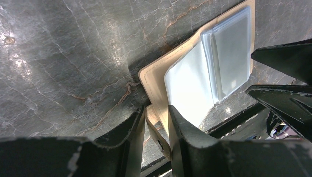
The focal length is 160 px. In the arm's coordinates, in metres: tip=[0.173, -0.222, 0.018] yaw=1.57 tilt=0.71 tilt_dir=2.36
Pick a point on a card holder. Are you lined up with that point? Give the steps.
Card holder: pixel (154, 75)
Going straight down, the gripper lands at: (155, 107)
Offset right in the image ≈ -0.001 m
Offset up in the image ≈ 0.032 m
Image right, in the arm's axes = (cos(yaw), sin(yaw)) = (cos(1.57), sin(1.57)) = (0.001, 1.000)
Image up, in the arm's axes = (-sin(yaw), cos(yaw)) = (-1.000, 0.001)
Move = offset right × image right + offset up × image up = -0.001 × (0.001, 1.000) + 0.032 × (-1.000, 0.001) = (-0.032, -0.001) m
New position = tip + move = (0.173, -0.222) + (-0.032, -0.001) = (0.141, -0.223) m
Distance to move = √((-0.032)² + (-0.001)²) = 0.032 m
Lined up (within 0.02 m)? 0.032 ≥ 0.02, so no
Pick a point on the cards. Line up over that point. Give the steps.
Cards: pixel (232, 51)
Going straight down, the gripper lands at: (155, 107)
Offset right in the image ≈ 0.097 m
Offset up in the image ≈ 0.044 m
Image right, in the arm's axes = (cos(yaw), sin(yaw)) = (cos(1.57), sin(1.57)) = (0.001, 1.000)
Image up, in the arm's axes = (-sin(yaw), cos(yaw)) = (-1.000, 0.001)
Move = offset right × image right + offset up × image up = 0.097 × (0.001, 1.000) + 0.044 × (-1.000, 0.001) = (-0.044, 0.097) m
New position = tip + move = (0.173, -0.222) + (-0.044, 0.097) = (0.129, -0.125) m
Distance to move = √((-0.044)² + 0.097²) = 0.107 m
Already lined up (within 0.02 m)? 0.107 ≥ 0.02, so no
